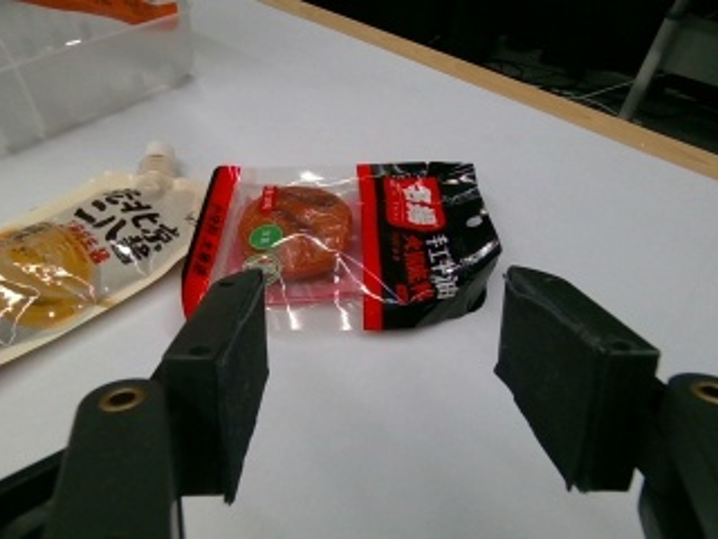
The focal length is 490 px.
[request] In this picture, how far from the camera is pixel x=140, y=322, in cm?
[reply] 22.6
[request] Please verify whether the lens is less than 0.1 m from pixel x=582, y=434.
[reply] yes
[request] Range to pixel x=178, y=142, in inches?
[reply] 12.9
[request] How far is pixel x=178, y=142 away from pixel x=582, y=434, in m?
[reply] 0.319
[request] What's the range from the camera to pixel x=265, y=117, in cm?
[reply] 35.5
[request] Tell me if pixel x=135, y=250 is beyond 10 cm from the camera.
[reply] yes
